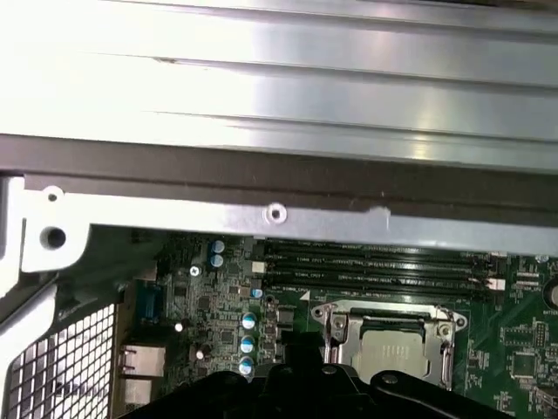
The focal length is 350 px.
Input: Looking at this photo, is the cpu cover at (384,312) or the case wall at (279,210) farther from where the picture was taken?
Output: It would be the cpu cover.
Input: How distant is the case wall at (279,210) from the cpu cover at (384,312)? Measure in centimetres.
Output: Just about 17.4 cm.
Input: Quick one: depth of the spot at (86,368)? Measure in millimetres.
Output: Depth: 162 mm.
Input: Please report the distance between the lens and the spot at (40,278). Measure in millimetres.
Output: The spot at (40,278) sits about 87 mm away.
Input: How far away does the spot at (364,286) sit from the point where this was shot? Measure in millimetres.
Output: Its depth is about 224 mm.
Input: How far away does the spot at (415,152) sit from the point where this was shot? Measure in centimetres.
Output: About 25.4 cm from the camera.
